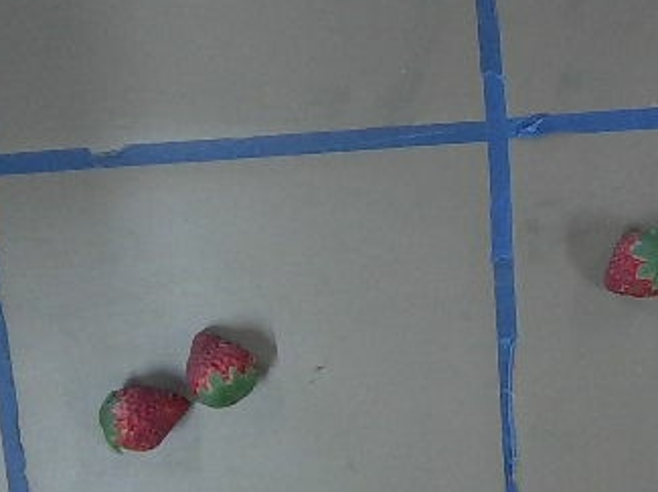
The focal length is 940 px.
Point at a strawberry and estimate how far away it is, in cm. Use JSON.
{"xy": [136, 414], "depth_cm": 43.0}
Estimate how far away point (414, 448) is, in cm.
46.6
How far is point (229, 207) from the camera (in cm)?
44.3
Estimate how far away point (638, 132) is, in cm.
44.7
